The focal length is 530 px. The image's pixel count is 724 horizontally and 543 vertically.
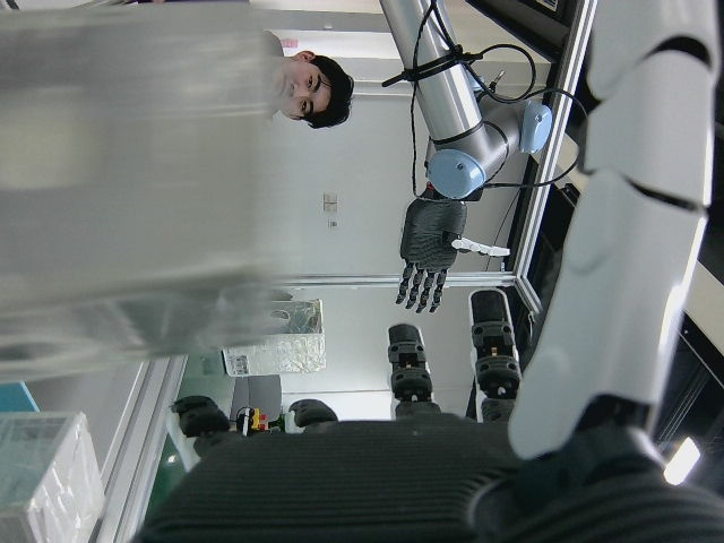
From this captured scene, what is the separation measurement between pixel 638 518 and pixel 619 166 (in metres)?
0.065

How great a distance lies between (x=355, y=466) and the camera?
0.099 meters

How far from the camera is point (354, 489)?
0.308ft

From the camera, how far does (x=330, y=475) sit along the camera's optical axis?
0.097 meters

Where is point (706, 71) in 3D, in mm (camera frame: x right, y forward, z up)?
(70, 107, 42)

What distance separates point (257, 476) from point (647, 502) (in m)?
0.065

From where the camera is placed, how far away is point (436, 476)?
98mm

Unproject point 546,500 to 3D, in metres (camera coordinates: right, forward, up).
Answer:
(0.033, 0.093, -0.040)

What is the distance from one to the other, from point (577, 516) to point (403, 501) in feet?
0.093

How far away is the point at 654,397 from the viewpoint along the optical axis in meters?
0.096

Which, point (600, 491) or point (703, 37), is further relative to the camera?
point (703, 37)

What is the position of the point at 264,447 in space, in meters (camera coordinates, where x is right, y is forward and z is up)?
(-0.020, 0.103, -0.034)

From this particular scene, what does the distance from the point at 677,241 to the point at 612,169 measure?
1.9cm

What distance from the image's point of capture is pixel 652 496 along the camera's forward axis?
83 mm

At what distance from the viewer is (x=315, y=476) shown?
96 mm

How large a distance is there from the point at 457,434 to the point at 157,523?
64 millimetres

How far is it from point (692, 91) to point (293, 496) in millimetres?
110

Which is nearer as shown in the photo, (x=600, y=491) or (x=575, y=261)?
(x=600, y=491)

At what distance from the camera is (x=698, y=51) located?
0.351ft

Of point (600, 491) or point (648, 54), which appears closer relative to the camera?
point (600, 491)

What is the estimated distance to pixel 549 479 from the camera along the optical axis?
0.095 metres
